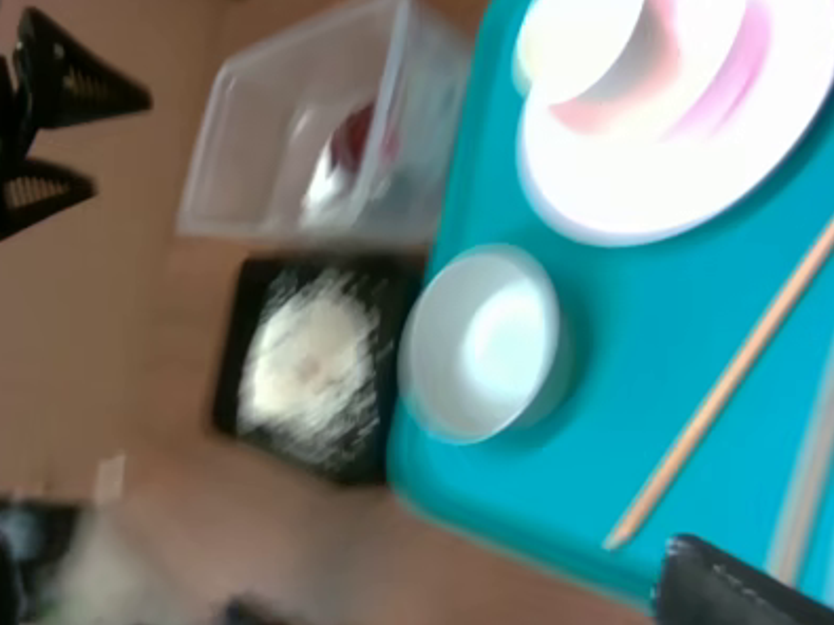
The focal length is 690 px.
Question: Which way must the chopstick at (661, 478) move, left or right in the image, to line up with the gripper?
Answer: Left.

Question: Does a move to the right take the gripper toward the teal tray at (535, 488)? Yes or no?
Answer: Yes.

